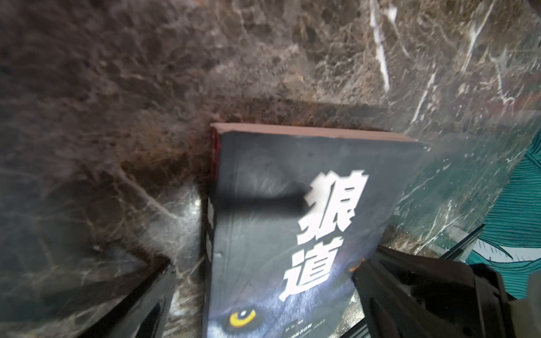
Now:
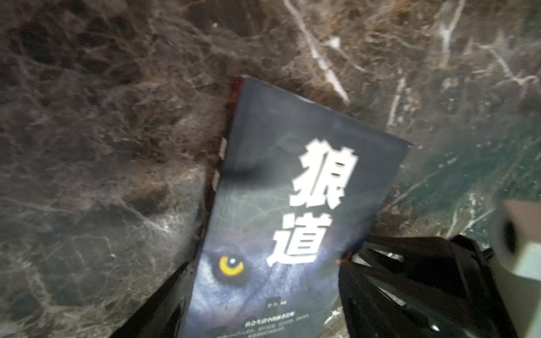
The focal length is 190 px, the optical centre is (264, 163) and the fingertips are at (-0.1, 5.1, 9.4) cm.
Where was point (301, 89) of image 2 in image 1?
[351, 60]
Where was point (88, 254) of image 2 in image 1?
[59, 245]
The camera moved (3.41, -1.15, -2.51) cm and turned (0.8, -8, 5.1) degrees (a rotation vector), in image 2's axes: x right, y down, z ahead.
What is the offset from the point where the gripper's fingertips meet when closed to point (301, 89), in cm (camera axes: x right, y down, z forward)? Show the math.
In image 1: (351, 60)
Lens distortion: small
Without the rotation = (351, 60) rotated by (-0.8, 8, -5.1) degrees = (374, 47)
Parallax in x = 374 - 301 = 73 px
Pixels from centre = 374 - 264 = 110 px
Depth = (focal length · move right - pixels from centre · move ahead) / parallax = (190 · 3.41 - 110 · (-2.51)) / 73 = (647.9 - (-276.1)) / 73 = 924 / 73 = 12.7 cm
Right of the camera ≈ 2.4 cm
Down from the camera ≈ -4.6 cm
From the fingertips = (right, down, depth) - fingertips = (2.4, -4.6, 12.7) - (-0.1, 5.1, 9.4) = (2.5, -9.7, 3.3) cm
Between the fingers? no
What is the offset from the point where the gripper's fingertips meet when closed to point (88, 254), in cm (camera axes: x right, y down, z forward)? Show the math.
In image 1: (59, 245)
Lens distortion: small
Without the rotation = (59, 245) rotated by (-0.8, 8, -5.1) degrees = (115, 253)
Parallax in x = 115 - 88 = 27 px
Pixels from centre = 115 - 264 = -149 px
Depth = (focal length · move right - pixels from centre · move ahead) / parallax = (190 · 3.41 - (-149) · (-2.51)) / 27 = (647.9 - 373.99) / 27 = 273.91 / 27 = 10.1 cm
Right of the camera ≈ -9.4 cm
Down from the camera ≈ 4.6 cm
From the fingertips = (right, down, depth) - fingertips = (-9.4, 4.6, 10.1) - (-0.1, 5.1, 9.4) = (-9.3, -0.5, 0.7) cm
Between the fingers? no
